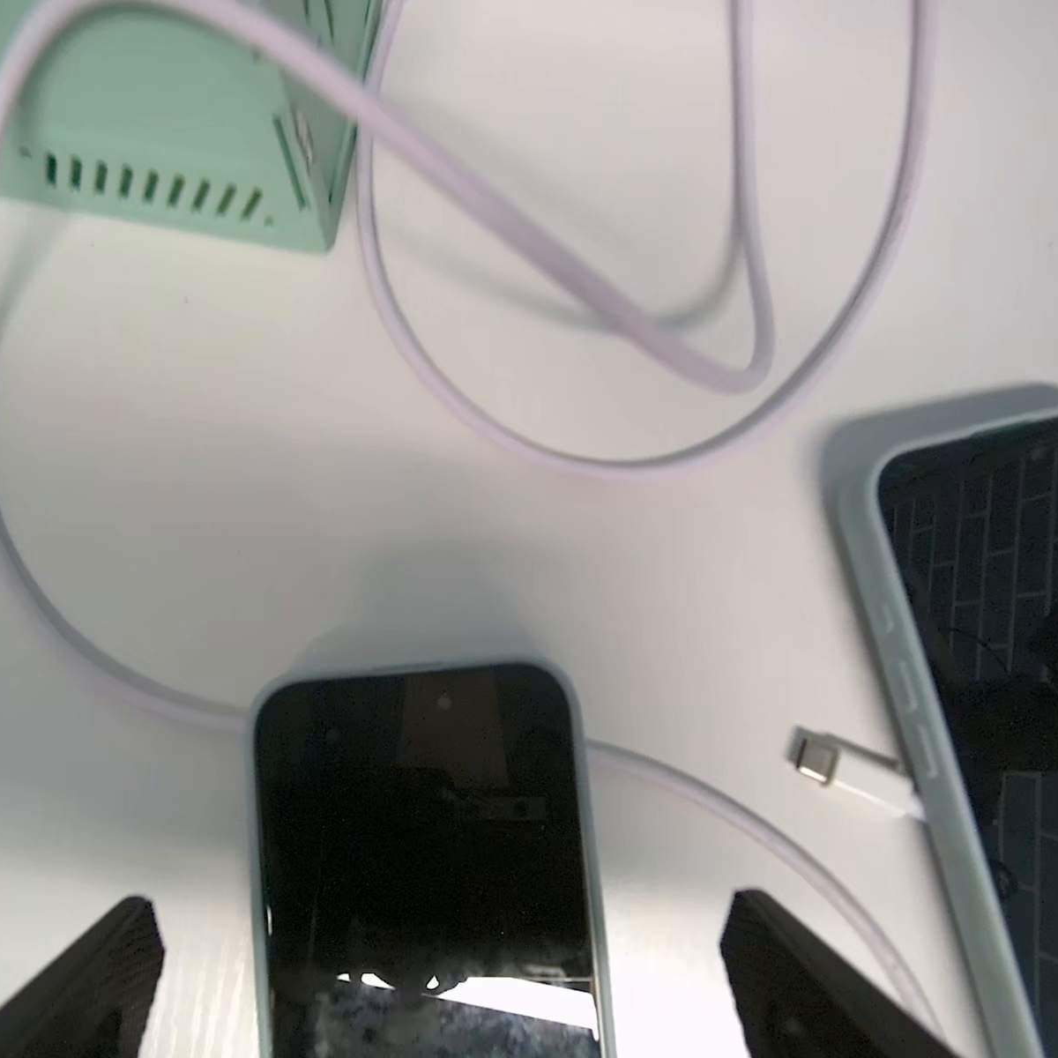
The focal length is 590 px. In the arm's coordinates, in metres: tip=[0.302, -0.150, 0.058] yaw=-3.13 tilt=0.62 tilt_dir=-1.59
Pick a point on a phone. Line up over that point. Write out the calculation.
Phone: at (428, 916)
Going straight down, the gripper lands at: (439, 847)
Error right in the picture ≈ -0.002 m
Error up in the picture ≈ -0.013 m
Picture right, in the arm's axes = (cos(yaw), sin(yaw)) = (cos(-3.13), sin(-3.13)) = (-1.000, -0.012)
Picture up, in the arm's axes = (-sin(yaw), cos(yaw)) = (0.012, -1.000)
Move = error right · picture right + error up · picture up = -0.002 · (-1.000, -0.012) + (-0.013) · (0.012, -1.000) = (0.002, 0.013) m
Goal = tip + move = (0.302, -0.150) + (0.002, 0.013) = (0.304, -0.137) m
Length of the move = √(0.002² + 0.013²) = 0.013 m
Lined up to begin with (within 0.02 m)? 0.013 < 0.02, so yes
